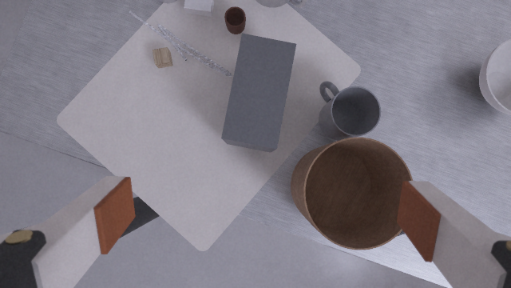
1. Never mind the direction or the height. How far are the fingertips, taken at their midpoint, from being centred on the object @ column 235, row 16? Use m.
0.248
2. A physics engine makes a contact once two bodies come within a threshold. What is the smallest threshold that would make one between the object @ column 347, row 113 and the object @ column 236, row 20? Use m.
0.156
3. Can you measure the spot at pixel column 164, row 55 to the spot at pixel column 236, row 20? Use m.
0.133
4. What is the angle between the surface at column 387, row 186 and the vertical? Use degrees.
1
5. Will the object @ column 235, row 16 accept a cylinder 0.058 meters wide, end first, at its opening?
No
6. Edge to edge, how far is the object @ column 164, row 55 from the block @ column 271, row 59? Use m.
0.113
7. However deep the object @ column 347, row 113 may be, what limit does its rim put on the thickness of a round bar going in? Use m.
0.067
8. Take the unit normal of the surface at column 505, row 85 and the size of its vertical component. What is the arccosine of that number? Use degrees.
0
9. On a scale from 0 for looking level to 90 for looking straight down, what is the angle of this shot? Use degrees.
86
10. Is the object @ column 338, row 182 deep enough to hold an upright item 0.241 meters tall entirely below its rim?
No
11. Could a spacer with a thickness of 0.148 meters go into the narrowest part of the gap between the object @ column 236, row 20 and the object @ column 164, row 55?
No
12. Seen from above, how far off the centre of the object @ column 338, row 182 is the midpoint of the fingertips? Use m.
0.130
